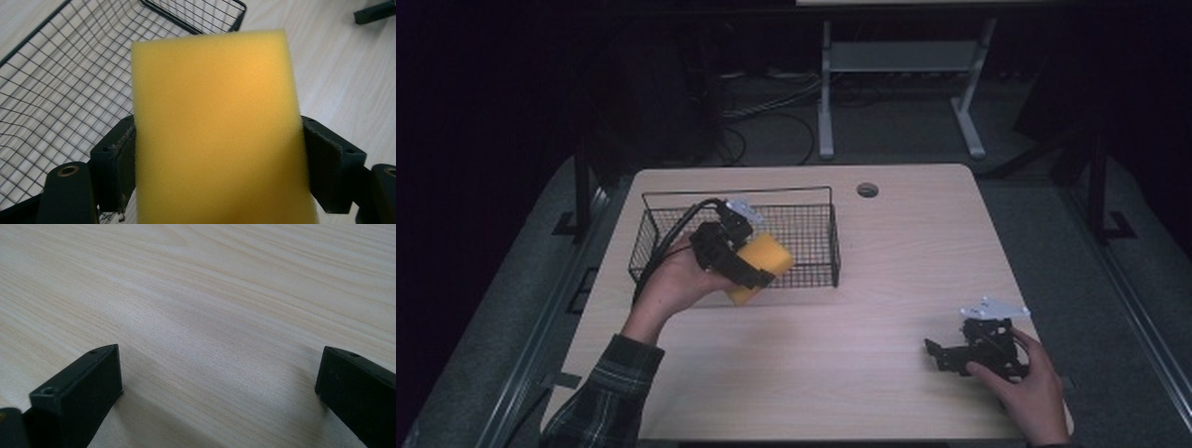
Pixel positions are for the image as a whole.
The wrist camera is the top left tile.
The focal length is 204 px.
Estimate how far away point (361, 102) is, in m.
0.256
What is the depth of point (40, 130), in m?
0.230
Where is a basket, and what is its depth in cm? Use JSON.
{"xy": [61, 88], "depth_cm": 24.3}
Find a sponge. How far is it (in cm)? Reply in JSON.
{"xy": [215, 130], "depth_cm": 8.2}
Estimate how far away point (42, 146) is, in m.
0.226
